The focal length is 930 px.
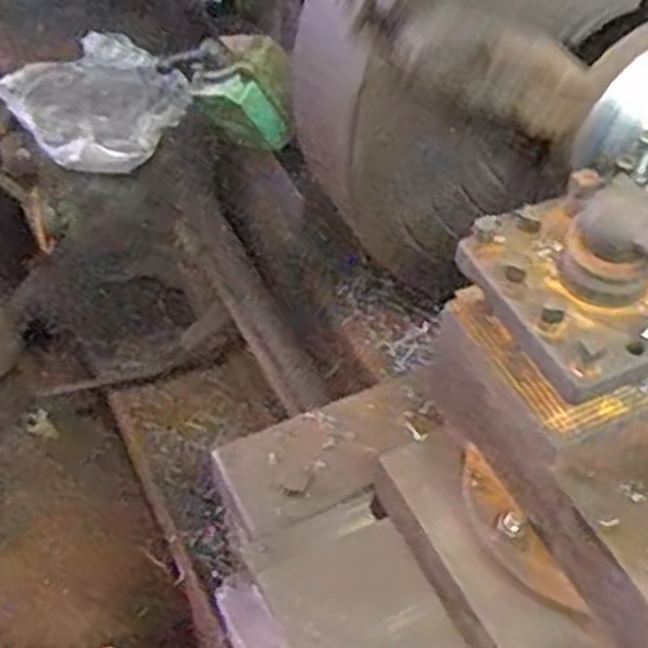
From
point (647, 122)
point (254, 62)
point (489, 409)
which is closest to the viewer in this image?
point (489, 409)

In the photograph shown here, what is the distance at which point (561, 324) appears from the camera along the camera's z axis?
22.20 inches

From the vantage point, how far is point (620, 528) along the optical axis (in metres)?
0.569

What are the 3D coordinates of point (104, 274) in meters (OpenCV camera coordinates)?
(-0.297, -0.065, 1.281)

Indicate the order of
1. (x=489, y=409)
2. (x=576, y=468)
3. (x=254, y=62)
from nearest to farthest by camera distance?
1. (x=576, y=468)
2. (x=489, y=409)
3. (x=254, y=62)

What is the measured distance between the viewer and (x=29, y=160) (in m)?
1.254

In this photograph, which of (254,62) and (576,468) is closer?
(576,468)

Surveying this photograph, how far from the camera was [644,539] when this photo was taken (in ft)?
1.847

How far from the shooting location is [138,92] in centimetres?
118.9

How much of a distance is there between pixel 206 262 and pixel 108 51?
11.95 inches

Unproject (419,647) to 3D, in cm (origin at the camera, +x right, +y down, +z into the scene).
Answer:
(6.8, 22.9, 64.4)

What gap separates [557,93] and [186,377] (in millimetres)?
763

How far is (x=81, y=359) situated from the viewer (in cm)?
131.8

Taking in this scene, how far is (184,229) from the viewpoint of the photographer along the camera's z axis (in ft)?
4.121

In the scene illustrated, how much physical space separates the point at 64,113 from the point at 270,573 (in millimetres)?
711

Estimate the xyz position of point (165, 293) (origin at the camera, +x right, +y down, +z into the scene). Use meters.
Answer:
(-0.216, -0.040, 1.290)

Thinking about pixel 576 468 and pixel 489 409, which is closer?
pixel 576 468

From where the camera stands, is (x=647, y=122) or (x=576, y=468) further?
(x=647, y=122)

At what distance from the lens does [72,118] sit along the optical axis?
1.170 m

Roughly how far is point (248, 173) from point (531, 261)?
0.654m

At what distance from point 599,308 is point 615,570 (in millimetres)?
163

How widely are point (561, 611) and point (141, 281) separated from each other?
2.681ft

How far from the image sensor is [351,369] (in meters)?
1.051
